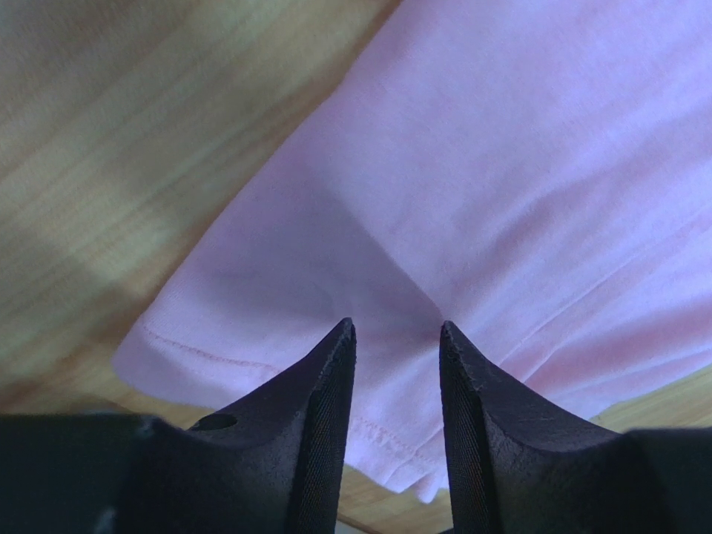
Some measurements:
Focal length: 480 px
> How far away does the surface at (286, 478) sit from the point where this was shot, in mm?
Its depth is about 55 millimeters.
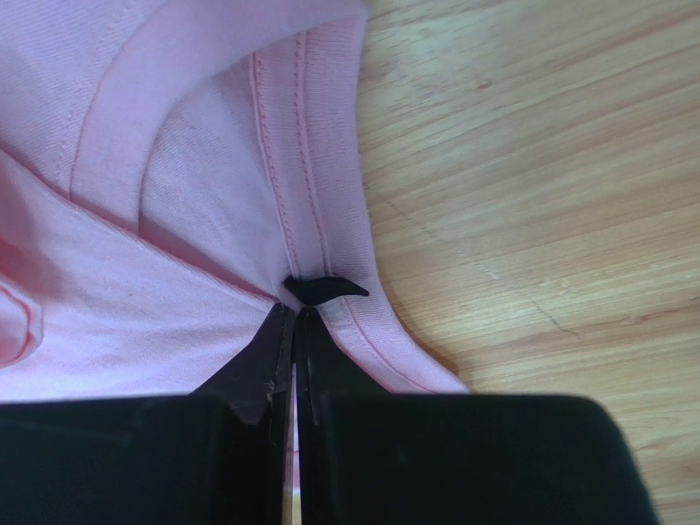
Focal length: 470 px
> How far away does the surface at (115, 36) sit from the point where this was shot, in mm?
Its depth is about 91 millimeters.
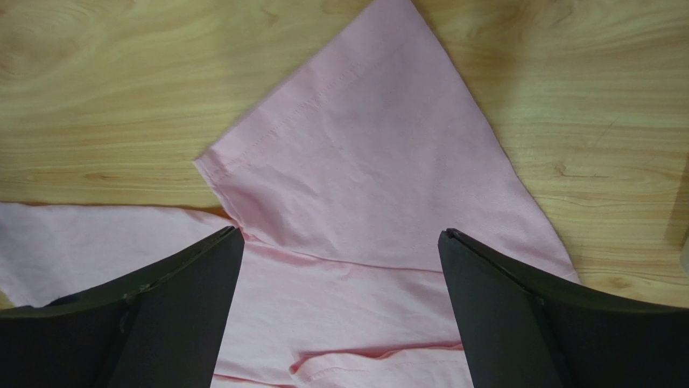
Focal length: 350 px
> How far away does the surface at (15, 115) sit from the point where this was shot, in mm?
Its depth is about 270 millimeters.
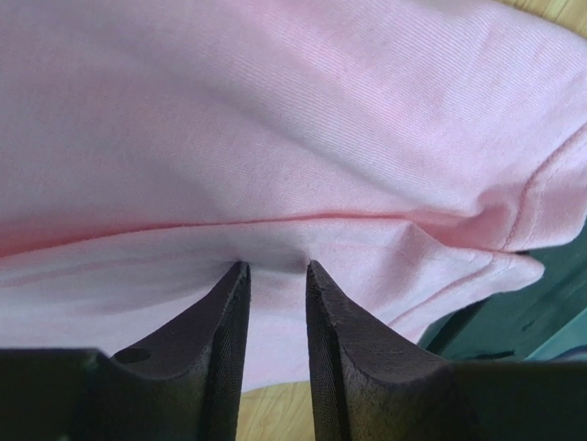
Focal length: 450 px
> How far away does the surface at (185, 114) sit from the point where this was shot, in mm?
Its depth is about 107 millimeters.
